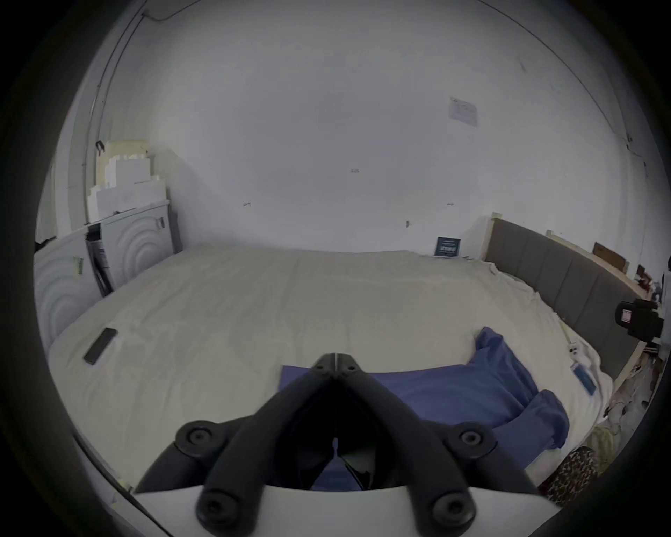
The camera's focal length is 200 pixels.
Please report the distance between the lens and the spot at [452, 249]. Give it in metres. Round it. Digits only.
Answer:
1.17
The spot at [407, 131] vs the spot at [484, 304]: is the first one farther from the camera?
Answer:
yes
Compute the depth of the spot at [366, 299] in camera coordinates. Give it in metres. Round it. Digits only.
Answer:
0.65
